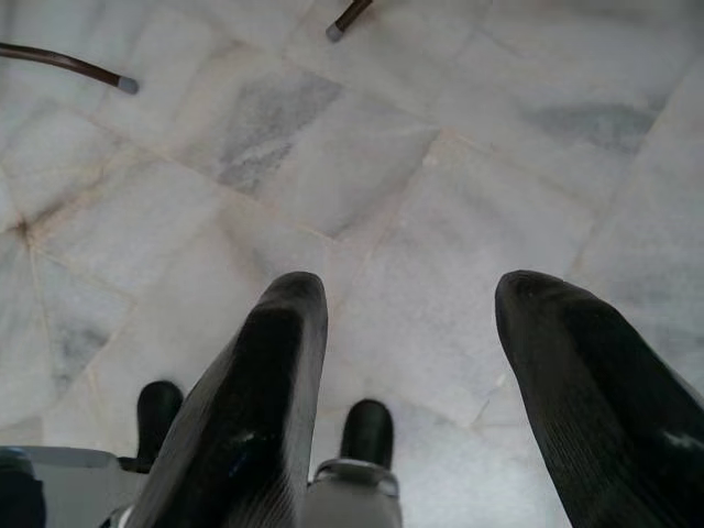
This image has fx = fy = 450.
[request] Is point <563, 471> or is point <347, 89> the farther one from the camera? Return JSON.
[reply] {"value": "point <347, 89>"}
[request] Which sits further from the lens, point <18, 231> or point <463, 345>? Return JSON.
[reply] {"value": "point <18, 231>"}
[request] How far does point <235, 131> lie from the point of view of this shot? Report lengths in millimetres. Return JSON.
[reply] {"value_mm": 756}
[request] So is point <103, 162> further from the camera than 500 mm, would you say? Return JSON.
[reply] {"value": true}
[request] What is the true 3D distance from point <18, 231> to point <563, 471>? Report lengths in millimetres. Return JSON.
[reply] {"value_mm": 913}
[request] Depth reading at point <661, 132>? Report lengths in millimetres. Return JSON.
[reply] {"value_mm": 702}
